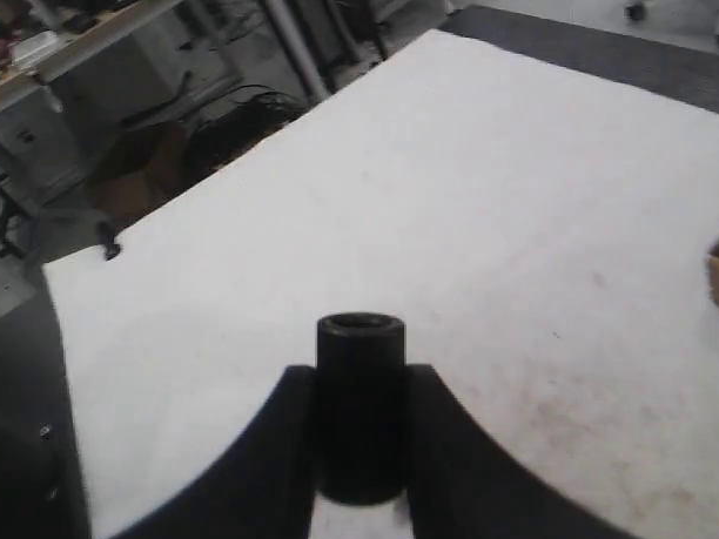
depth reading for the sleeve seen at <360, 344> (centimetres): 11
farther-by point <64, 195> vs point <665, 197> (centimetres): 233
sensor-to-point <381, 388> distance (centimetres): 11
